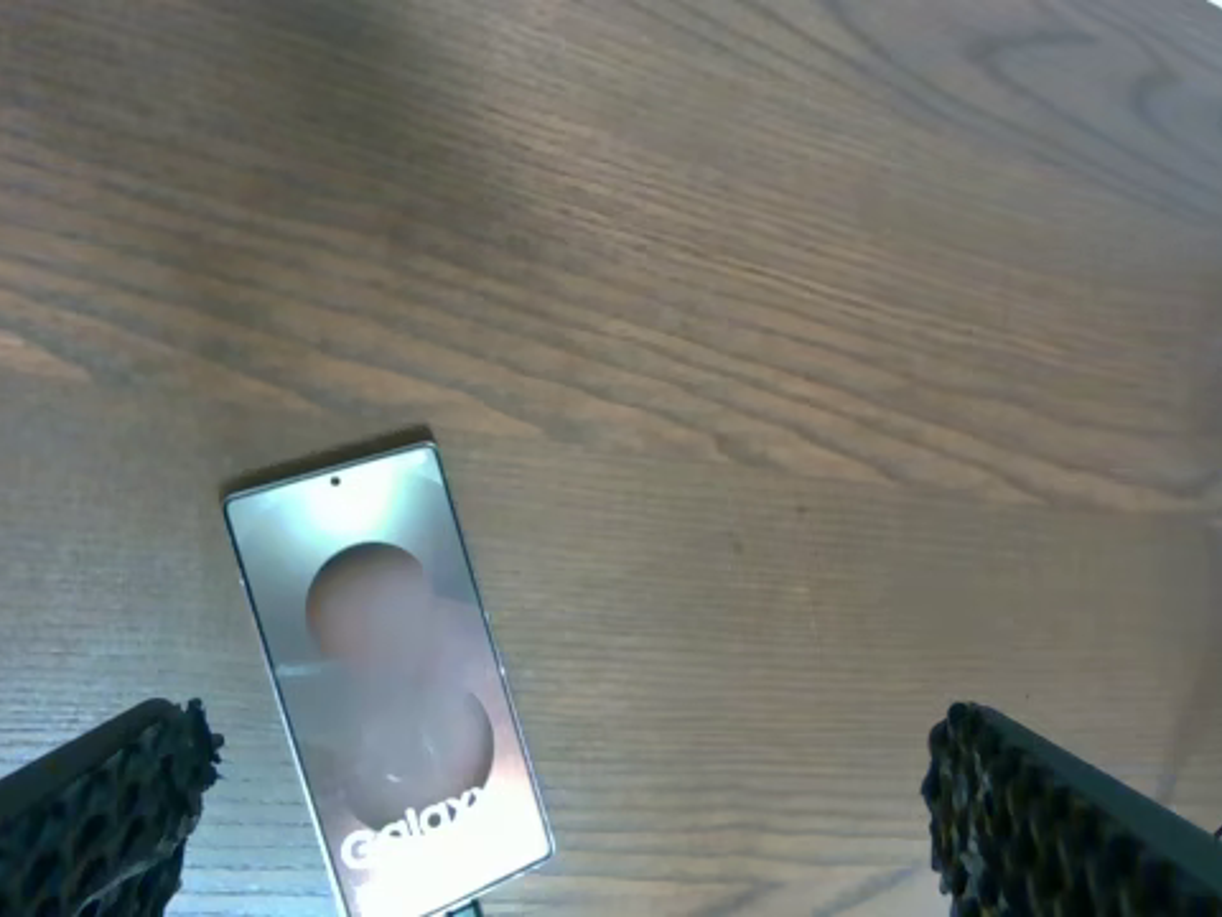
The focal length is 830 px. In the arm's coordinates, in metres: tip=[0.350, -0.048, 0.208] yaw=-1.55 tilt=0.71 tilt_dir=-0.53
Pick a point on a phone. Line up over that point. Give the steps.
Phone: pixel (357, 574)
Going straight down, the gripper lands at: (321, 628)
Offset right in the image ≈ 0.011 m
Offset up in the image ≈ 0.019 m
Image right, in the arm's axes = (cos(yaw), sin(yaw)) = (cos(-1.55), sin(-1.55)) = (0.021, -1.000)
Image up, in the arm's axes = (-sin(yaw), cos(yaw)) = (1.000, 0.021)
Move = offset right × image right + offset up × image up = 0.011 × (0.021, -1.000) + 0.019 × (1.000, 0.021) = (0.019, -0.011) m
Target = tip + move = (0.350, -0.048) + (0.019, -0.011) = (0.369, -0.059) m
Distance to move = √(0.019² + (-0.011)²) = 0.022 m
Lined up to begin with (within 0.02 m)? 0.022 ≥ 0.02, so no
